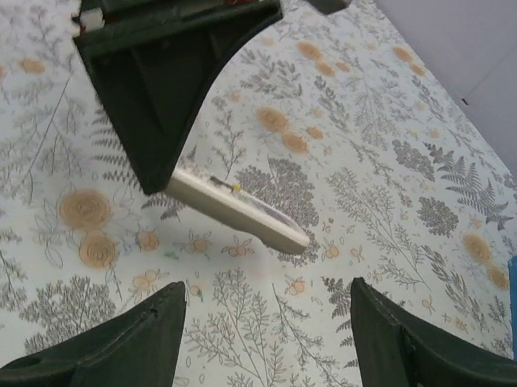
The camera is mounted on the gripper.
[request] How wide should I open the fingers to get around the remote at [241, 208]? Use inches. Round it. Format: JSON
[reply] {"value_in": 1}
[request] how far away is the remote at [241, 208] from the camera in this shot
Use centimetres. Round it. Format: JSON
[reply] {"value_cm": 25}
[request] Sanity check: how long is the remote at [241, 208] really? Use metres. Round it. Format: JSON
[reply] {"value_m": 0.10}
